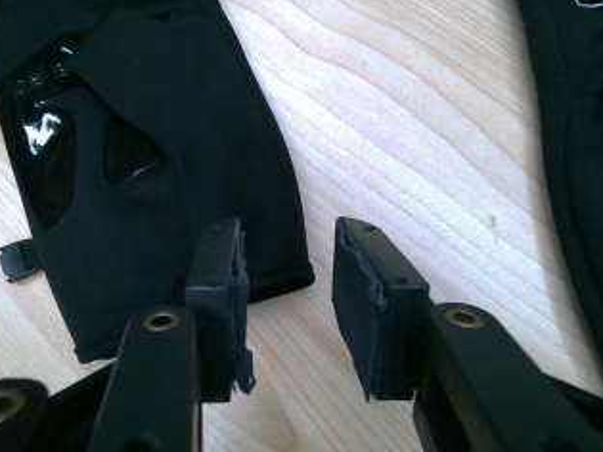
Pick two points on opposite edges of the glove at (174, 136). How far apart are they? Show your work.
Real span ≈ 9.4 cm
Opposite edges: (17, 181), (269, 110)
Apparent span = √((269 − 17)² + (181 − 110)²) = 262 px
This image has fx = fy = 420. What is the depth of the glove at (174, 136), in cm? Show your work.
Distance = focal length × real span ÷ apparent span = 420 × 9.4 ÷ 262 = 15.1 cm
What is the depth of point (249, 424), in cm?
13.6
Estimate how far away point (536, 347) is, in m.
0.14
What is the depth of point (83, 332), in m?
0.12
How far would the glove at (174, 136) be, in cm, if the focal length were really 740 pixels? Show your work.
Distance = focal length × real span ÷ apparent span = 740 × 9.4 ÷ 262 = 26.5 cm
